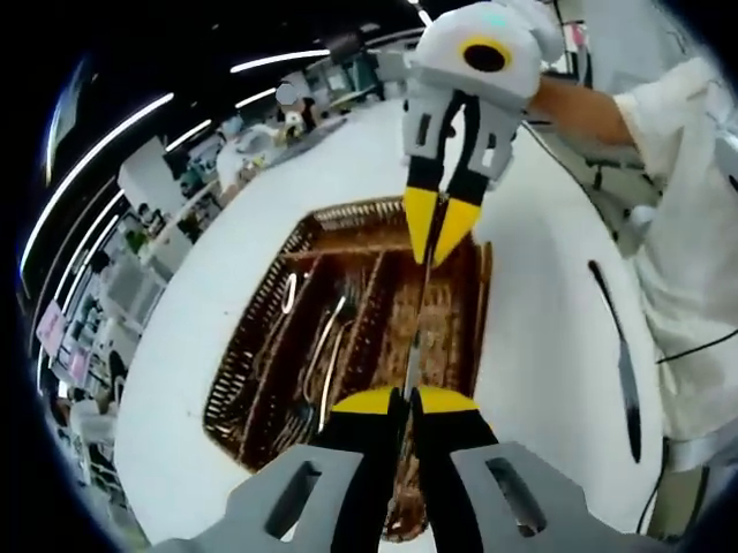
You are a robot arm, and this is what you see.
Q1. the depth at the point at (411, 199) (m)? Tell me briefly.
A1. The point at (411, 199) is at a depth of 0.145 metres.

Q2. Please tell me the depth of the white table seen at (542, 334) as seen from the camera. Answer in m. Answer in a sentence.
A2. The camera is separated from the white table seen at (542, 334) by 0.195 metres.

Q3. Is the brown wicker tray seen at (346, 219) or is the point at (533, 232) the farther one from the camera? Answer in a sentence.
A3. When the brown wicker tray seen at (346, 219) and the point at (533, 232) are compared by camera distance, the farther is the brown wicker tray seen at (346, 219).

